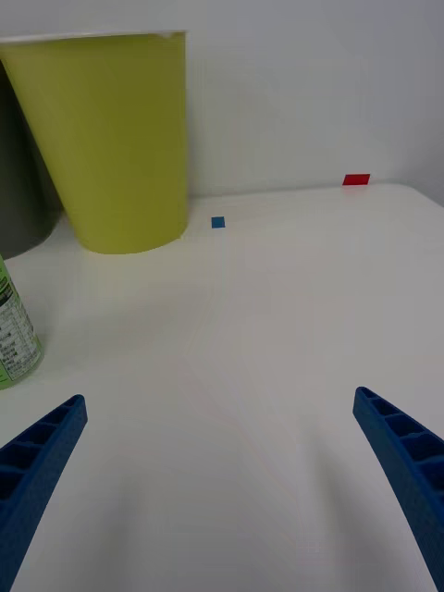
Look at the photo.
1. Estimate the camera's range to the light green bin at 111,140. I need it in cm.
The light green bin at 111,140 sits about 37.2 centimetres away.
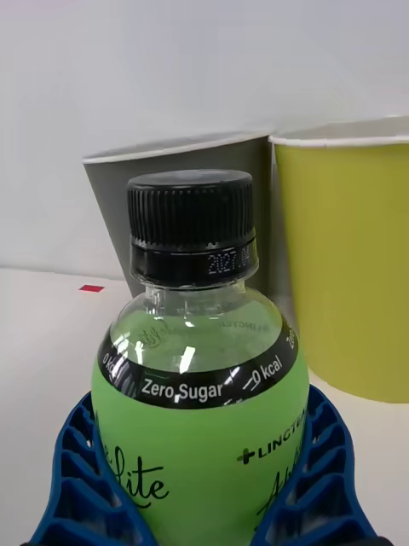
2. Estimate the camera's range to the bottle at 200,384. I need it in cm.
The bottle at 200,384 sits about 8.5 centimetres away.
